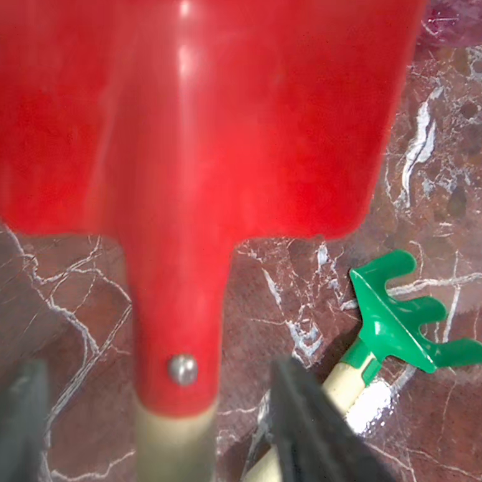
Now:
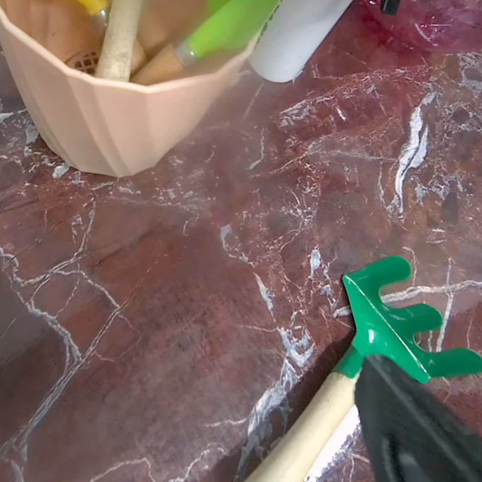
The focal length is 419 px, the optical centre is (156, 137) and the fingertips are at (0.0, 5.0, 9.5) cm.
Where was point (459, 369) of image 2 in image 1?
[464, 359]
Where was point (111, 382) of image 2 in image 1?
[127, 373]
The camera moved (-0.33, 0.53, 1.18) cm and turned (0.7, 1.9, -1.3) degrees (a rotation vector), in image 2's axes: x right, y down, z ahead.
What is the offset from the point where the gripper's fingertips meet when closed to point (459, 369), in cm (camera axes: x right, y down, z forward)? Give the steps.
In image 1: (464, 359)
Lens distortion: small
Without the rotation = (464, 359) rotated by (-0.7, -1.9, 1.3) degrees = (440, 367)
Disparity in x = 440 − 459 = -19 px
Pixels from centre = 440 − 156 = 284 px
Depth = (focal length × move right − pixels from centre × move ahead) ÷ disparity = (419 × (-0.33) − 284 × 1.18) ÷ (-19) = (-138.27 − 335.12) ÷ (-19) = -473.39 ÷ (-19) = 24.9 cm
Right of the camera ≈ 18.1 cm
Down from the camera ≈ 13.0 cm
From the fingertips = (right, down, depth) − fingertips = (18.1, 13.0, 24.9) − (0.0, 5.0, 9.5) = (18.1, 8.0, 15.4) cm
Is that point where the fingertips would close? no
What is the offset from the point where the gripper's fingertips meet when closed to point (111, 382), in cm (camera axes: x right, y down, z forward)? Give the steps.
In image 1: (127, 373)
Lens distortion: small
Without the rotation = (127, 373) rotated by (-0.7, -1.9, 1.3) degrees = (107, 380)
Disparity in x = 107 − 111 = -4 px, too small to triangulate
Estimated depth ≈ 22.9 cm
Right of the camera ≈ -2.5 cm
Down from the camera ≈ 12.5 cm
From the fingertips = (right, down, depth) − fingertips = (-2.5, 12.5, 22.9) − (0.0, 5.0, 9.5) = (-2.5, 7.5, 13.4) cm
Is that point where the fingertips would close? no
